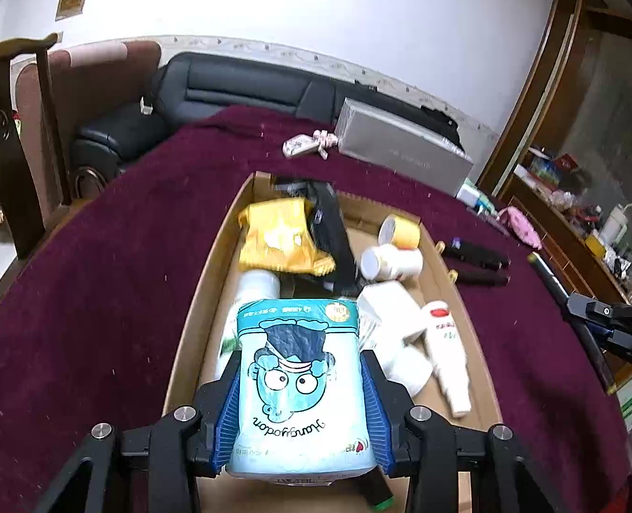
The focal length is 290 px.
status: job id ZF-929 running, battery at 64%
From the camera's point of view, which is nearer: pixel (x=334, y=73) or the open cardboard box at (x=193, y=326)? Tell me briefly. That's the open cardboard box at (x=193, y=326).
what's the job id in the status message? the job id is ZF-929.
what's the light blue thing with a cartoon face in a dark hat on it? it's a soft pack that looks like tissues or wipes.
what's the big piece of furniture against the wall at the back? a black sofa
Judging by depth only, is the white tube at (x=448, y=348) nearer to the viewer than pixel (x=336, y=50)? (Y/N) Y
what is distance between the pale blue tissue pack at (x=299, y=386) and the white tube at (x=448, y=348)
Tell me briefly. ~149 mm
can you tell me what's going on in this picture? a gripper is holding a light blue pack over a cardboard tray of packets and bottles on a table with a dark purple cloth, with a sofa behind it.
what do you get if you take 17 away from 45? 45 minus 17 is 28.
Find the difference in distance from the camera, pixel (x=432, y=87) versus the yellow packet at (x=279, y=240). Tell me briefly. Pixel (x=432, y=87) sits 1277 mm further back.
